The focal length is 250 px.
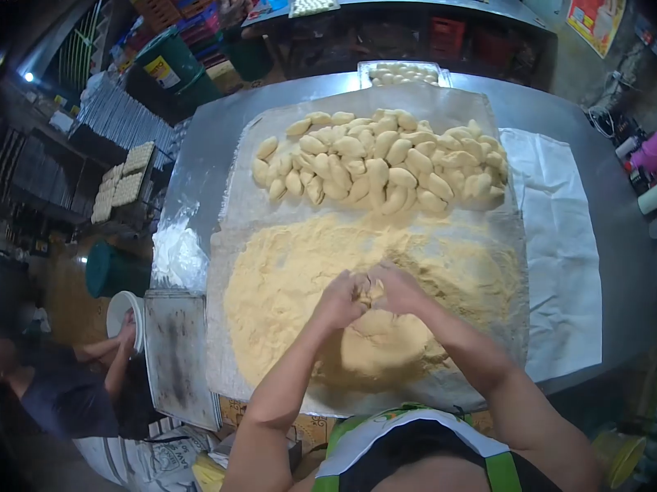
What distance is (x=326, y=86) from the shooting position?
83.6 cm

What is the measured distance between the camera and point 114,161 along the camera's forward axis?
51.41 inches

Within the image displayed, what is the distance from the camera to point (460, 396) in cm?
49.2

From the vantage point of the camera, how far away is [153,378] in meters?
0.660

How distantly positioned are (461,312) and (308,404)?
0.468 m

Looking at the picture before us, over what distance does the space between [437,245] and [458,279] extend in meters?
0.104

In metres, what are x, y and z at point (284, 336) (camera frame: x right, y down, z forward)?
(-0.117, 0.237, 0.623)

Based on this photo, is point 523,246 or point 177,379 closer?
point 523,246

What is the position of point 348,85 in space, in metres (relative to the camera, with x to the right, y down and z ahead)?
(0.068, -0.610, 0.818)

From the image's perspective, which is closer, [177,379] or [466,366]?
[466,366]

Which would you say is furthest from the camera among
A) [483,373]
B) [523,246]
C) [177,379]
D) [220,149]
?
[220,149]

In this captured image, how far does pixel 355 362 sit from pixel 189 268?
0.562 m

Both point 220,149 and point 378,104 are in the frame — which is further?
point 220,149

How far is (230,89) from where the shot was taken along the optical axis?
2151 mm

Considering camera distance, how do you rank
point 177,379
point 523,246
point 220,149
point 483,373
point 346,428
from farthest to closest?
point 220,149, point 177,379, point 523,246, point 346,428, point 483,373

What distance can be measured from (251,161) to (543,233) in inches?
37.08

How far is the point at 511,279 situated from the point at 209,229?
90.7cm

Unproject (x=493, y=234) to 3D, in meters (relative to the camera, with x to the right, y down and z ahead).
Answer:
(0.453, -0.034, 0.586)

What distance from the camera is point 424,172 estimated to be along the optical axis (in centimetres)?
62.5

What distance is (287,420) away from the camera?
0.353 meters

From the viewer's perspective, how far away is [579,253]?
0.475 metres

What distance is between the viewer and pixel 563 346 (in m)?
0.452

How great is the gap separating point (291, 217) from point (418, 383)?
0.558 meters
